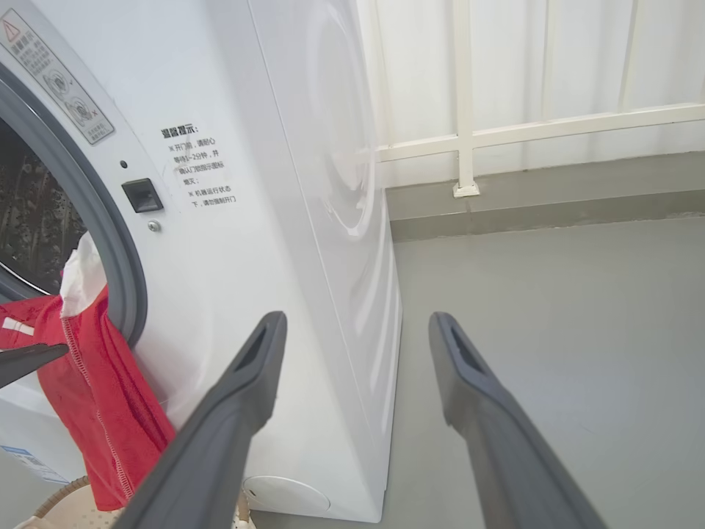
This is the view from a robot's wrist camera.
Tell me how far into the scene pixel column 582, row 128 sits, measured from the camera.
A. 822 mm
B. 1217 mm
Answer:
A. 822 mm
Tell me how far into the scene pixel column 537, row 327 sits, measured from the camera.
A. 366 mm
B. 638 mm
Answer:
B. 638 mm
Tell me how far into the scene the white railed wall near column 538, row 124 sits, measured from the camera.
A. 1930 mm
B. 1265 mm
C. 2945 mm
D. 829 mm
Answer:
D. 829 mm
